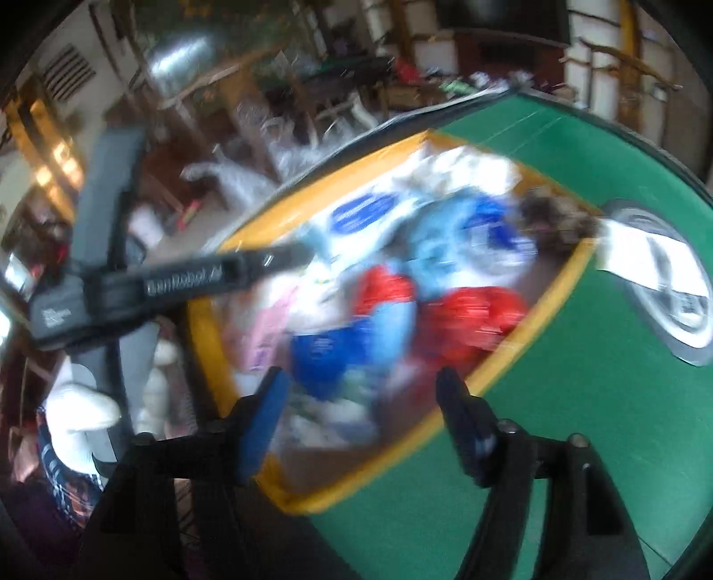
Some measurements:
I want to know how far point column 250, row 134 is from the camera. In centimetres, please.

61.3

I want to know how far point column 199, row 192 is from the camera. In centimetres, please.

220.3

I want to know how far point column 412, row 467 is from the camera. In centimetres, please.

12.8

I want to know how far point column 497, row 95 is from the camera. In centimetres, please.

41.9

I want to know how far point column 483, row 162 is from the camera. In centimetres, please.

20.8

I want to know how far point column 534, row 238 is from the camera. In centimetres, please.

18.1

